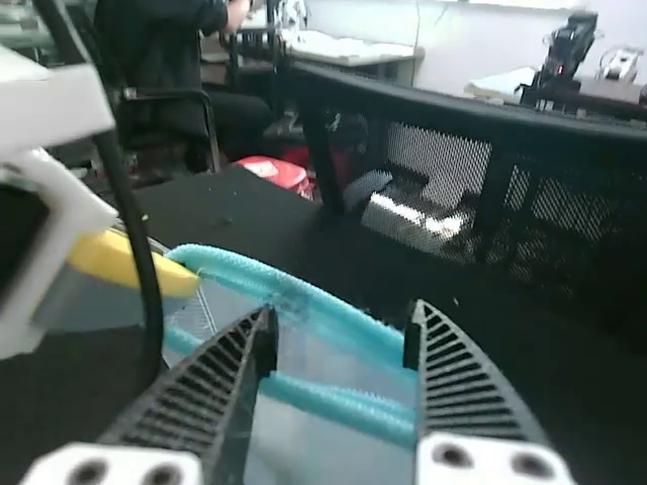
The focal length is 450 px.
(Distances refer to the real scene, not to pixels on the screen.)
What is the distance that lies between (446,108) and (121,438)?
0.396 metres

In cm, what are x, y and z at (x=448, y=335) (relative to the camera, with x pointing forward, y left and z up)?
(10.8, -2.8, -2.2)

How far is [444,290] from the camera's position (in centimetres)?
45.1

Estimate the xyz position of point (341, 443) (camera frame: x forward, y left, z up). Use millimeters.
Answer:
(304, -7, -133)

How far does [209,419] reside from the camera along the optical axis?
85mm

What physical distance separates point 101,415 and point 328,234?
0.293 meters

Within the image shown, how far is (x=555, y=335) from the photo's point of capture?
406 mm

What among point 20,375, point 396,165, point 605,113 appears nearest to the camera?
point 20,375

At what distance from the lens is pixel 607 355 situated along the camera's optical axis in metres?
0.389

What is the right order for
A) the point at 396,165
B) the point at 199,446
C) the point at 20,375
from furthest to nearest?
the point at 396,165 → the point at 20,375 → the point at 199,446

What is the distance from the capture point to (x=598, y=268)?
16.69 inches

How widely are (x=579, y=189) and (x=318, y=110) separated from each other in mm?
284

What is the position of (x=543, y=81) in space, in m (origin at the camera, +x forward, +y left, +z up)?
(1.039, -0.482, 0.367)

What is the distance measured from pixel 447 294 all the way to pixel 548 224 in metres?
0.115

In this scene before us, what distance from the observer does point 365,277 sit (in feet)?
1.522

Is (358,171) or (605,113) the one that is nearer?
(358,171)

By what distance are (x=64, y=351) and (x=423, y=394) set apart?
0.361m

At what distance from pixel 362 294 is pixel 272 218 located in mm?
169

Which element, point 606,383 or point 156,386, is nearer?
point 156,386

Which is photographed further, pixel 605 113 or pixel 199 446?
pixel 605 113

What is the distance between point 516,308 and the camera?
433 millimetres

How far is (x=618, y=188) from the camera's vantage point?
0.378m

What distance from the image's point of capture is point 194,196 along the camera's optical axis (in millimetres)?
586
